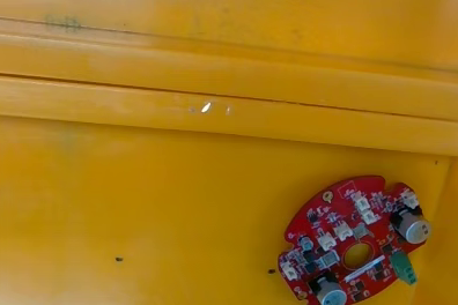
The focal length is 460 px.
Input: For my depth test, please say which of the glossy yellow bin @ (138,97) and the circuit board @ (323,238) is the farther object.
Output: circuit board
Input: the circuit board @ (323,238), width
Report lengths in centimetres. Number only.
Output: 8.6
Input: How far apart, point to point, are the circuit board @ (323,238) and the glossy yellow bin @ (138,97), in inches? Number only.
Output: 5.5
